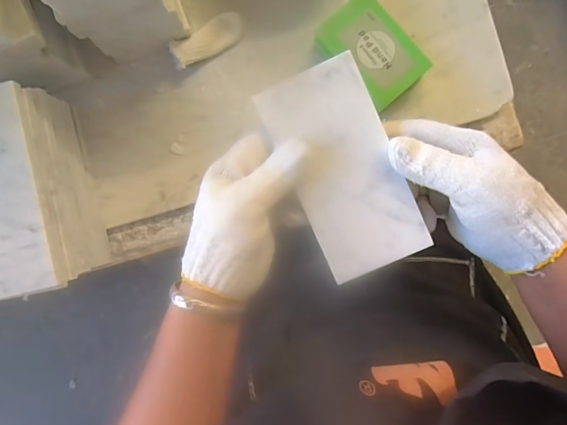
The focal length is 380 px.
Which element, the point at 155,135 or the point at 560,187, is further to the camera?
the point at 560,187

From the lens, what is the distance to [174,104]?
0.372 metres

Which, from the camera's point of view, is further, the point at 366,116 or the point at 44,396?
the point at 44,396

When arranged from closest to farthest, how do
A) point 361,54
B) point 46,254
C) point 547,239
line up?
point 547,239 → point 46,254 → point 361,54

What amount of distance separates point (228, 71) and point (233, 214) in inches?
7.16

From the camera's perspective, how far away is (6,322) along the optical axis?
1.218 m

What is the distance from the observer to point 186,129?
372 mm

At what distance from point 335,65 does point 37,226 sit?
0.800 feet

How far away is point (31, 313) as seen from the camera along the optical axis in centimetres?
121.4

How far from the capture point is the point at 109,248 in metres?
0.379

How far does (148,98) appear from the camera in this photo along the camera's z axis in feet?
1.220

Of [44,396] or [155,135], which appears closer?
[155,135]

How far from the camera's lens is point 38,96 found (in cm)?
30.4

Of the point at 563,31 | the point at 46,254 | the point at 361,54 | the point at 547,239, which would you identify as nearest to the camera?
the point at 547,239

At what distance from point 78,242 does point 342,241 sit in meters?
0.218

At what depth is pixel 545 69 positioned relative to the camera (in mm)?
1161

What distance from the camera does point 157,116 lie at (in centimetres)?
37.2

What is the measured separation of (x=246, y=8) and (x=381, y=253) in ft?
0.886

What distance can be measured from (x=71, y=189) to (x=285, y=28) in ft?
0.806

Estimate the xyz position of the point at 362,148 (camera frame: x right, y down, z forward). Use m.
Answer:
(0.056, -0.045, 0.272)

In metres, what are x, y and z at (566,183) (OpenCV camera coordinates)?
(0.864, -0.088, 1.172)

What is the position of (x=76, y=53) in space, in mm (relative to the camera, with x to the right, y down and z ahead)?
(-191, -147, 355)

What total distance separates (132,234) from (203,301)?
0.498ft
